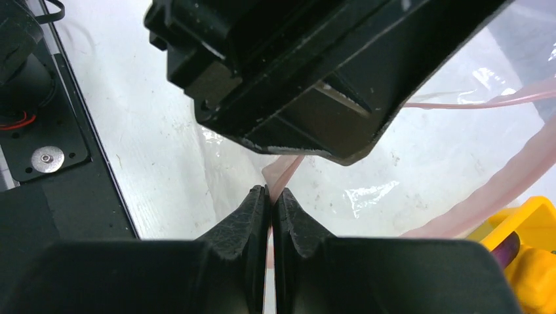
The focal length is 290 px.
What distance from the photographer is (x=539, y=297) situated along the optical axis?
0.35 m

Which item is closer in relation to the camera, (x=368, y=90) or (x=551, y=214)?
(x=368, y=90)

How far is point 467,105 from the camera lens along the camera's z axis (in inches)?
18.85

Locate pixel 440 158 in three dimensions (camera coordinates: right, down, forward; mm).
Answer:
(259, 3, 443)

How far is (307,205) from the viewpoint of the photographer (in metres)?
0.36

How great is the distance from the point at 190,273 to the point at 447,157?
0.50m

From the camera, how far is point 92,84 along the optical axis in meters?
0.33

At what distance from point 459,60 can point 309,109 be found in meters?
0.56

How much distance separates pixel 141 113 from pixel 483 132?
53.5 centimetres

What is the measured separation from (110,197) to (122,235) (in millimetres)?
44

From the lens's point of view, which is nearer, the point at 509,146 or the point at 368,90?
the point at 368,90

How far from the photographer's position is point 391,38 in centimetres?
7.2

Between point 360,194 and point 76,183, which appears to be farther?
point 360,194

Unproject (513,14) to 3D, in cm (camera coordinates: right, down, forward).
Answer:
(46.1, -27.8, 54.6)

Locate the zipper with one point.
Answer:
(288, 169)

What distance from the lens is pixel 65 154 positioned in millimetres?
302

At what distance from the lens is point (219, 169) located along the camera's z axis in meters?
0.35

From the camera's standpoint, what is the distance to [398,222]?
0.39 metres
